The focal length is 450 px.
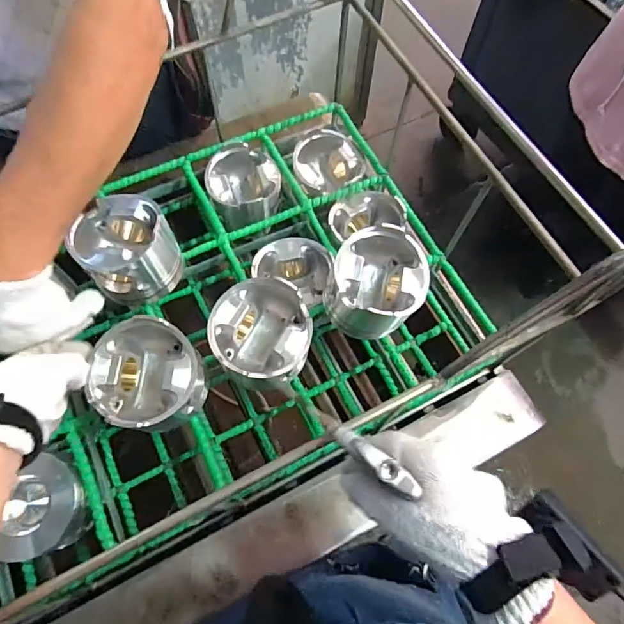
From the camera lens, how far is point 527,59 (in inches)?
43.99

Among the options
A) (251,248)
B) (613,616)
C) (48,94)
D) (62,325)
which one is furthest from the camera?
(613,616)

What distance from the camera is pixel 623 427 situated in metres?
1.321

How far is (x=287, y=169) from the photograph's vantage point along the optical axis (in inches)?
27.16

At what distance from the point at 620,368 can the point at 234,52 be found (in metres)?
1.434

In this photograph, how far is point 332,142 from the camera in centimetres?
71.6

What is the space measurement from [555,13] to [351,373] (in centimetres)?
98.3

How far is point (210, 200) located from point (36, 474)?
1.355ft

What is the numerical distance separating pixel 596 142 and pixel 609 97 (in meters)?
0.076

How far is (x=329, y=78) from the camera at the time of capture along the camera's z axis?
1402 mm

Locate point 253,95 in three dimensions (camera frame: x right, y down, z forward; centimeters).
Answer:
(-17.3, -63.8, 134.0)

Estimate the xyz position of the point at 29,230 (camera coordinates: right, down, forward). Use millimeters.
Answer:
(-236, -68, 380)

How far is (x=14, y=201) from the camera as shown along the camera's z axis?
0.369m

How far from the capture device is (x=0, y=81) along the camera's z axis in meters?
0.530

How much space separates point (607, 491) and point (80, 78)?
150.7 cm

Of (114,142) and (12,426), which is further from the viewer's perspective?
(114,142)

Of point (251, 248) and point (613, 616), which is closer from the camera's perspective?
point (251, 248)

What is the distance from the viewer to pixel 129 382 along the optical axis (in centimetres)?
51.2

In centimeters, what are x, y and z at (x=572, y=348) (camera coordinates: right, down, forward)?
(80.9, 11.2, 141.0)

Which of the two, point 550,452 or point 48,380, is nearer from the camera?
point 48,380

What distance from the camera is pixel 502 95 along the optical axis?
1.192 metres

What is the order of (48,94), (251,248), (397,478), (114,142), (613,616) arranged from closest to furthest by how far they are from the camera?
(397,478), (48,94), (114,142), (251,248), (613,616)

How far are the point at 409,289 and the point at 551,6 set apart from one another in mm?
948
